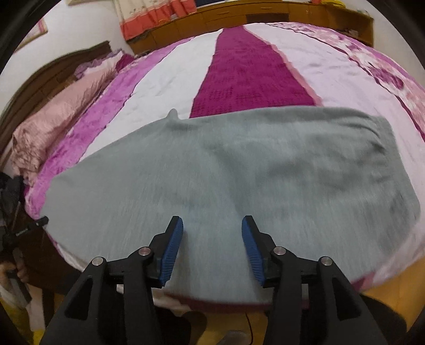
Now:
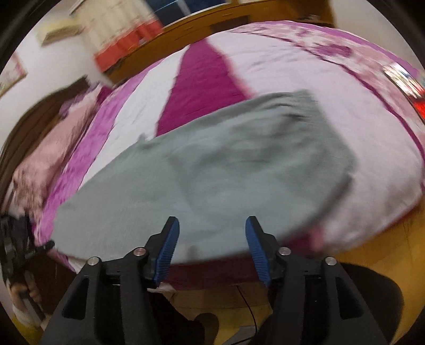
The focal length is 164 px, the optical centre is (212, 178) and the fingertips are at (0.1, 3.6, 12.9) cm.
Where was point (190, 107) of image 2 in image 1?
[238, 91]
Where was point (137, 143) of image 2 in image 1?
[166, 119]
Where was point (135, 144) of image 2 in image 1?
[163, 120]
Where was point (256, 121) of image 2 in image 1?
[339, 138]
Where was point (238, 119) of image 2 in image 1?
[314, 127]
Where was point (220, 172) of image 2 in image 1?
[291, 189]
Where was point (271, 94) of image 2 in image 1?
[351, 110]
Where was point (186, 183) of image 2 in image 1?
[242, 193]
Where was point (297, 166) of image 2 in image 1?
[372, 203]
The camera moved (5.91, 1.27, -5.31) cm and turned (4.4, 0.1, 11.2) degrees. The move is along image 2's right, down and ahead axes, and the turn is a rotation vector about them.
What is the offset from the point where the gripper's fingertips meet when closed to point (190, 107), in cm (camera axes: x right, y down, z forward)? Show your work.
Match in image 1: (238, 91)
Lens distortion: too large to triangulate
Estimated depth ≈ 28.5 cm
Right of the camera ≈ -4.3 cm
Down from the camera ≈ -13.4 cm
Offset = (right, down, depth) − fingertips = (-4.3, -13.4, 28.5) − (0.1, 3.6, 12.9) = (-4.4, -17.0, 15.6) cm
Would the fingertips close on that exact spot? no
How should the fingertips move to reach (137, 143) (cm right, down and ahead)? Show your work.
Match in image 1: (166, 119)
Lens distortion: too large to triangulate
Estimated depth ≈ 26.9 cm
Right of the camera ≈ -13.6 cm
Down from the camera ≈ -6.3 cm
Offset = (right, down, depth) − fingertips = (-13.6, -6.3, 26.9) − (0.1, 3.6, 12.9) = (-13.7, -9.9, 14.0) cm
Would the fingertips close on that exact spot? no
